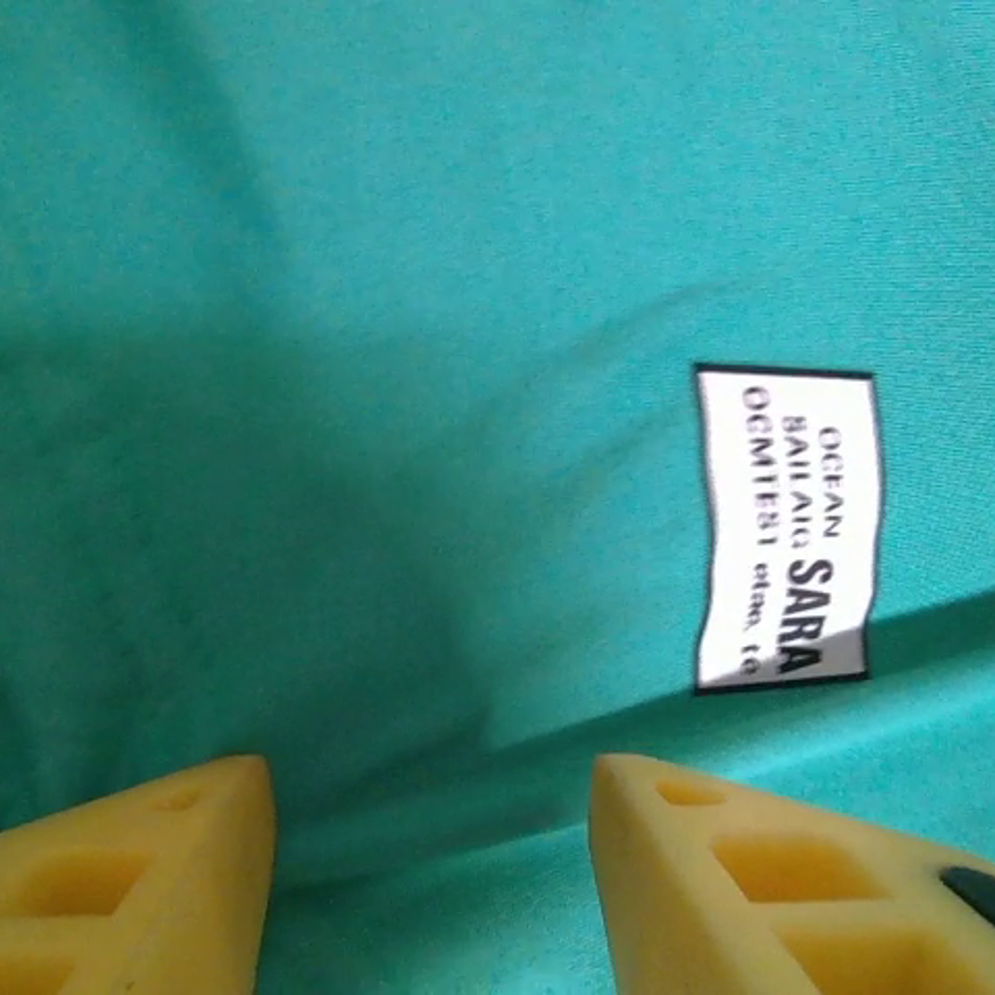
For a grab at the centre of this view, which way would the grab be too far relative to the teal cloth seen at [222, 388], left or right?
Right
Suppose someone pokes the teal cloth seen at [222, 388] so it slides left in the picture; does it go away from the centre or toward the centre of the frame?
Away from the centre
